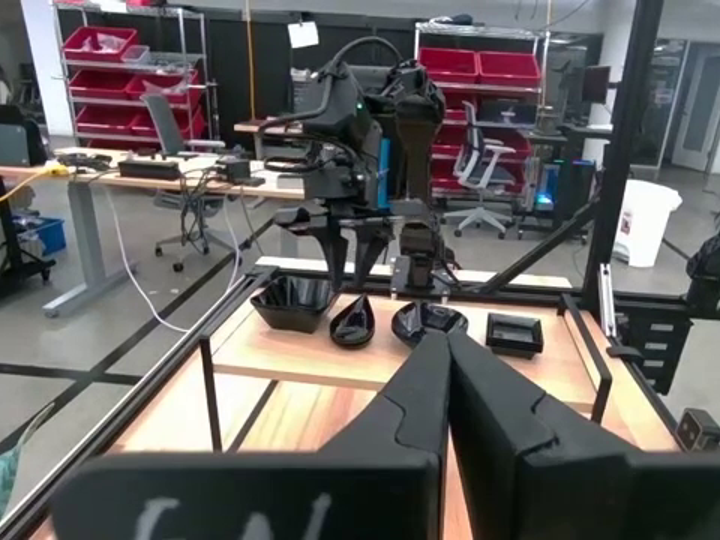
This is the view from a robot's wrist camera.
Input: Depth of the point at (81, 170) from the viewer?
Output: around 7.6 feet
Input: Determine whether the point at (161, 188) or the point at (102, 33) is closer to the camera.
Output: the point at (161, 188)
Input: Please tell me the depth of the point at (26, 35) as seen from the camera.
Output: around 14.2 feet
Input: How big is the depth gap between the point at (206, 44) and the point at (84, 209)?
Output: around 4.8 feet
Input: Tell me the distance between the point at (81, 170) and the point at (206, 44).
Output: around 7.5 feet
Input: Between the point at (84, 209) and the point at (161, 188), what's the distance?
Output: around 2.4 feet
